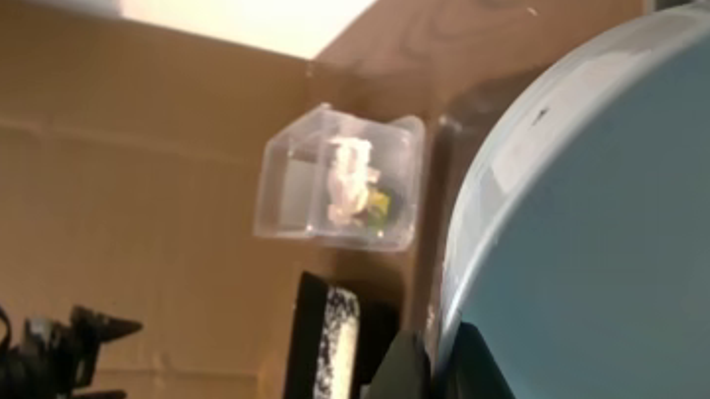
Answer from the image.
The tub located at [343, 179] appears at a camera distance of 70.5cm.
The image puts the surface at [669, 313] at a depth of 13.4cm.
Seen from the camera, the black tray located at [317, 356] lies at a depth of 87.5cm.
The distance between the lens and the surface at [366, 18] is 91.5cm.
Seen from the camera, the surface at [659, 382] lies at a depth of 14.0cm.
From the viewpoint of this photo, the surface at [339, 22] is 100.9cm away.
